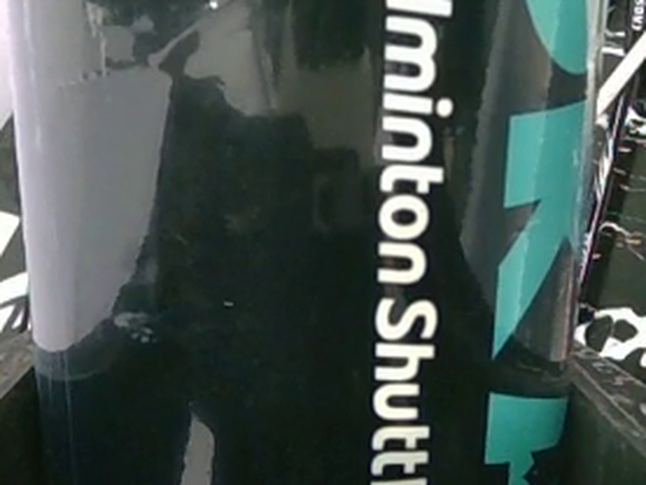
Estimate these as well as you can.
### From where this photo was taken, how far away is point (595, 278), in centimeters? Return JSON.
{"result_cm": 38.3}

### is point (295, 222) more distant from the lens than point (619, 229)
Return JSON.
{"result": false}

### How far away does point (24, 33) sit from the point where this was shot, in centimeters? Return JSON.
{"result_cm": 9.1}

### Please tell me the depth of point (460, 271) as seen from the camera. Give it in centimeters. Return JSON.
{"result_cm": 8.9}

